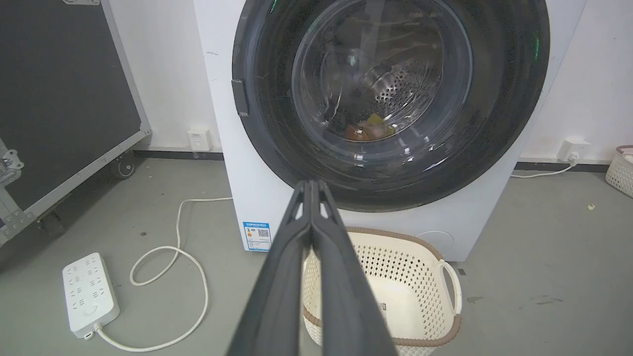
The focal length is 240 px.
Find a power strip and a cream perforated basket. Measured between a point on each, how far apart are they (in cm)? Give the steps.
Power strip: at (91, 299), depth ≈ 56.8 cm
Cream perforated basket: at (403, 263), depth ≈ 60.2 cm
Difference across the image ≈ 77.7 cm
Depth difference = 60.2 − 56.8 = 3.4 cm
Straight-line distance = √(difference across the image² + depth difference²) = √(77.7² + 3.4²) = 77.8 cm
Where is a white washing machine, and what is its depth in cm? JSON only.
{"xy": [383, 90], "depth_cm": 46.4}
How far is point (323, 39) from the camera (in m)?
0.41
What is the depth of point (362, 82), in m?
0.46
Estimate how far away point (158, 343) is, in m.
0.52
